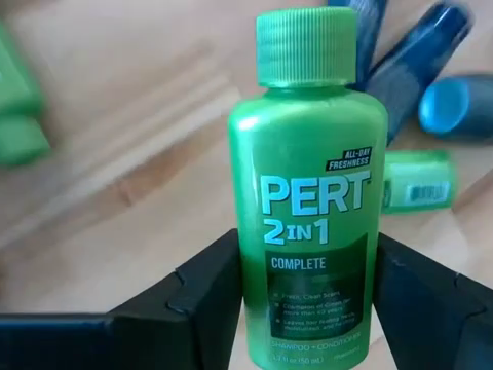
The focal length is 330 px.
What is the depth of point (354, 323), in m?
0.088
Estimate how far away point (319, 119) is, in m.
0.070
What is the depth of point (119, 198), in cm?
17.3
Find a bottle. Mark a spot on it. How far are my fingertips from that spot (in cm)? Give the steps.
Where the fingertips would meet: pixel (303, 246), depth ≈ 11.0 cm
Bottle: pixel (307, 130), depth ≈ 7.0 cm
Forward = object depth - fingertip depth = 7.0 - 11.0 = -4.0 cm
Right of the fingertips ≈ -0.3 cm
Down from the fingertips ≈ -3.1 cm
Straight-line distance = √(forward² + right² + down²) = √((-4.0)² + (-0.3)² + (-3.1)²) = 5.1 cm
